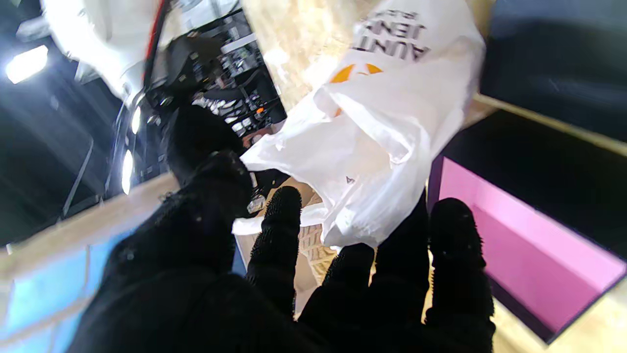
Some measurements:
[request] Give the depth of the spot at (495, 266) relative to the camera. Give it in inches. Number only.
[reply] 10.0
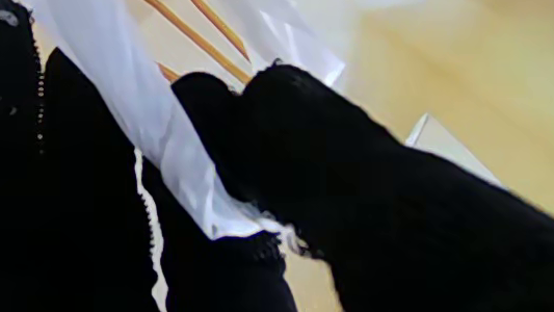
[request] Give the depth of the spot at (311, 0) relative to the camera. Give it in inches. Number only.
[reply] 22.6
